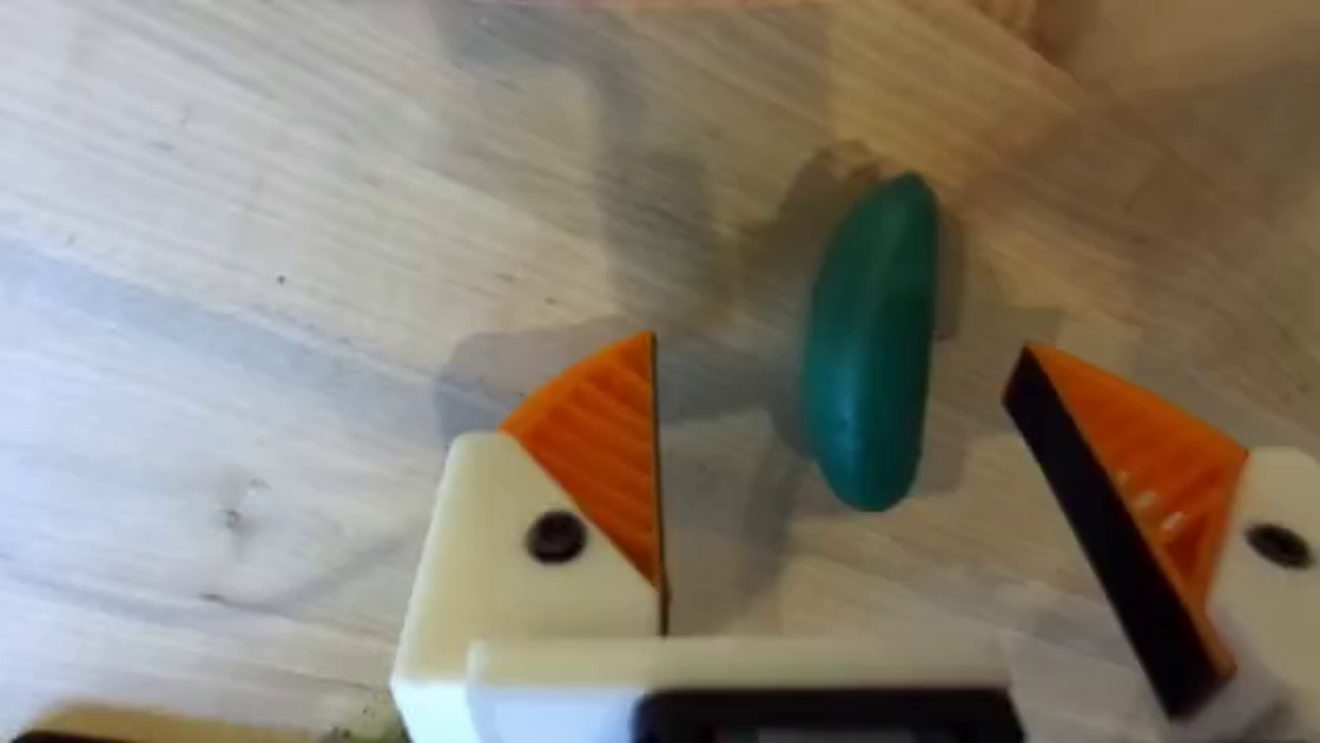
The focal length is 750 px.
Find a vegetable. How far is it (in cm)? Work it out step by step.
Position in the image: (871, 339)
Opposite edges: (854, 503), (884, 185)
Apparent size = sqrt((884 - 854)**2 + (503 - 185)**2) = 319 px
Physical size ~ 8.2 cm
Depth = focal length * physical size / apparent size = 750 * 8.2 / 319 = 19.3 cm
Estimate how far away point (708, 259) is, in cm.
20.0
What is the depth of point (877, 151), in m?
0.200
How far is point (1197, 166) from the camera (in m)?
0.222
